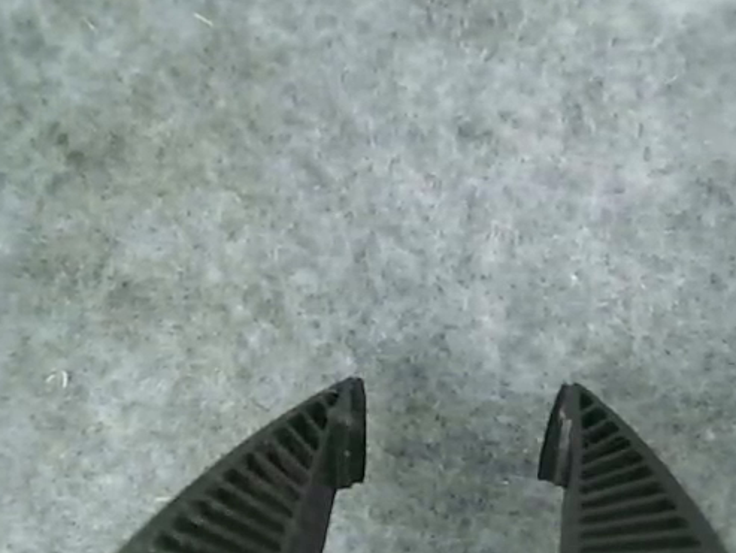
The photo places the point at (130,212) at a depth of 14.5 centimeters.
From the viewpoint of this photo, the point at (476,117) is 14.1 centimeters away.
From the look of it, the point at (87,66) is 14.9 centimeters from the camera.
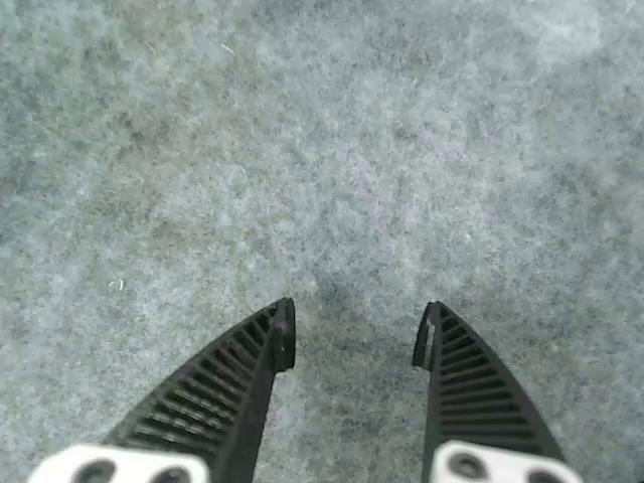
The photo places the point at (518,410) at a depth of 8.6 centimeters.
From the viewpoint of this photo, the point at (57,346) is 13.6 centimeters away.
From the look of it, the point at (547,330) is 13.6 centimeters from the camera.
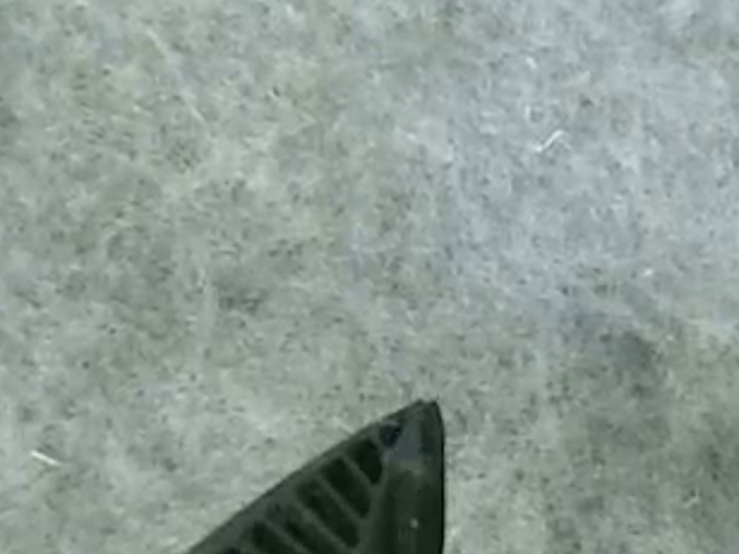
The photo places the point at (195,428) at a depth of 17.4 centimeters.
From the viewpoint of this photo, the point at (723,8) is 17.3 centimeters away.
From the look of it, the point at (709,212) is 16.8 centimeters from the camera.
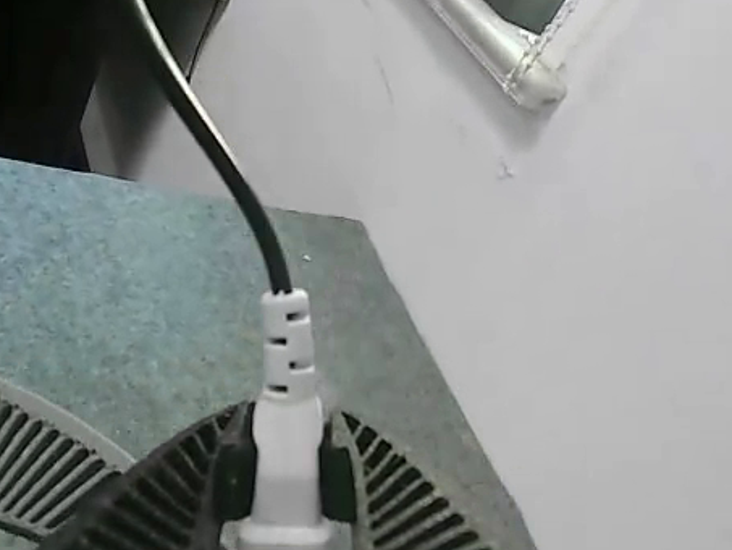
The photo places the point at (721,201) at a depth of 53.4 centimeters.
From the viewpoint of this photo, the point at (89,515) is 8.9 centimeters away.
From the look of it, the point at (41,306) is 54.3 centimeters from the camera.
